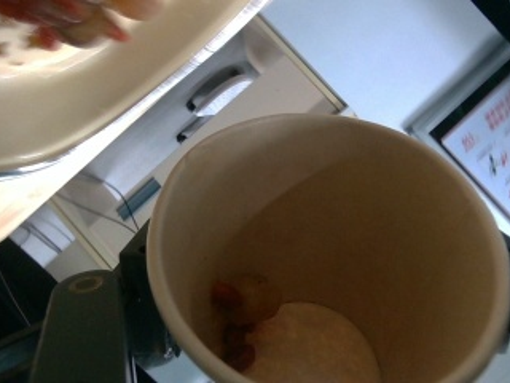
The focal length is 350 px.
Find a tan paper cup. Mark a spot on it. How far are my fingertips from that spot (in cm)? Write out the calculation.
Where the fingertips would meet: at (305, 211), depth ≈ 11.2 cm
Tan paper cup: at (309, 201), depth ≈ 11.9 cm
Forward = object depth - fingertip depth = 11.9 - 11.2 = 0.7 cm
Right of the fingertips ≈ 0.2 cm
Down from the fingertips ≈ -0.3 cm
Distance = sqrt(forward^2 + right^2 + down^2) = sqrt(0.7^2 + 0.2^2 + (-0.3)^2) = 0.8 cm
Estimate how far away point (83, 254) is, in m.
1.43
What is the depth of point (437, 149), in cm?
141.7
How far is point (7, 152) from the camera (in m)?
0.11
